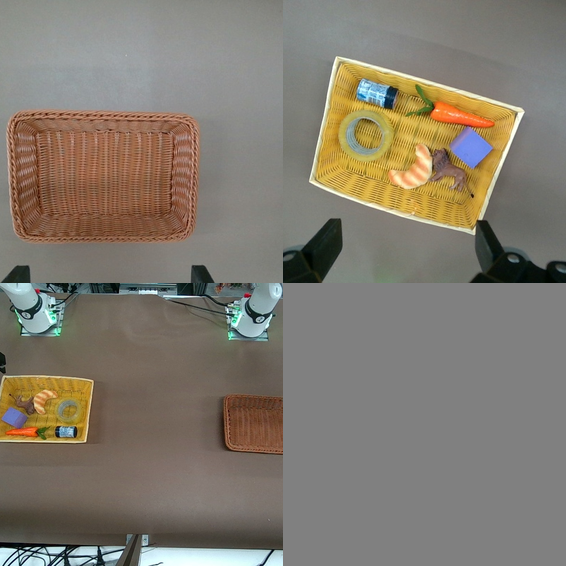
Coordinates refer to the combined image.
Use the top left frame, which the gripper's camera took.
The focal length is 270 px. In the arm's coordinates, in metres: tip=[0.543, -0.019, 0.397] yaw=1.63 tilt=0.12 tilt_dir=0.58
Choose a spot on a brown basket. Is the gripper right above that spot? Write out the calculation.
Brown basket: at (190, 173)
Where the gripper would land: (111, 162)
Offset right in the image ≈ 0.146 m
Offset up in the image ≈ -0.018 m
Image right, in the arm's axes = (cos(yaw), sin(yaw)) = (cos(1.63), sin(1.63)) = (-0.059, 0.998)
Image up, in the arm's axes = (-sin(yaw), cos(yaw)) = (-0.998, -0.059)
Move = offset right × image right + offset up × image up = 0.146 × (-0.059, 0.998) + (-0.018) × (-0.998, -0.059) = (0.009, 0.147) m
Goal = tip + move = (0.543, -0.019) + (0.009, 0.147) = (0.552, 0.128) m
Distance to move = √(0.009² + 0.147²) = 0.147 m
Lined up (within 0.02 m)? 0.147 ≥ 0.02, so no
